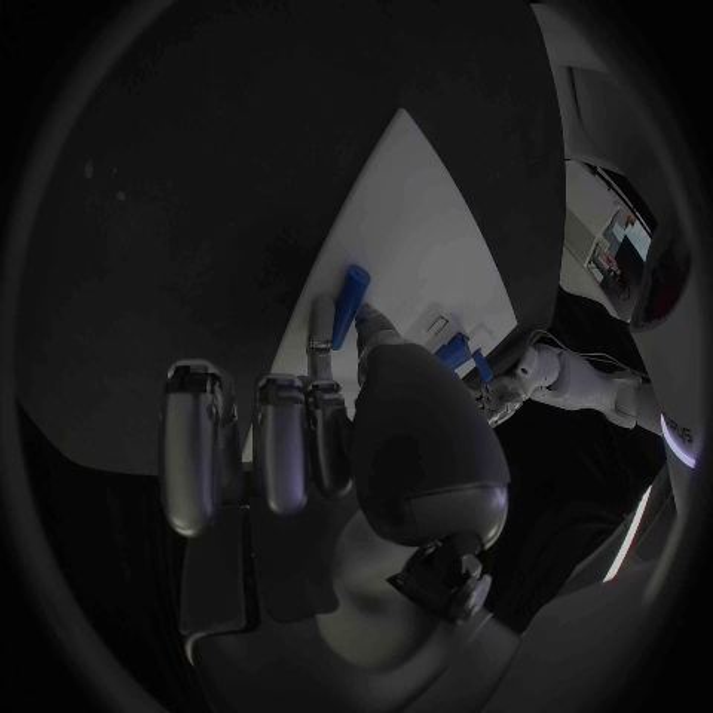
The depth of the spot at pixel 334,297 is 5.1 in.
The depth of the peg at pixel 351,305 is 4.8 in.
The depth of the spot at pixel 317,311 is 4.9 in.
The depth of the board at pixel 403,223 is 4.2 in.
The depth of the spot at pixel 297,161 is 2.8 in.
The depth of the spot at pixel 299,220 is 3.5 in.
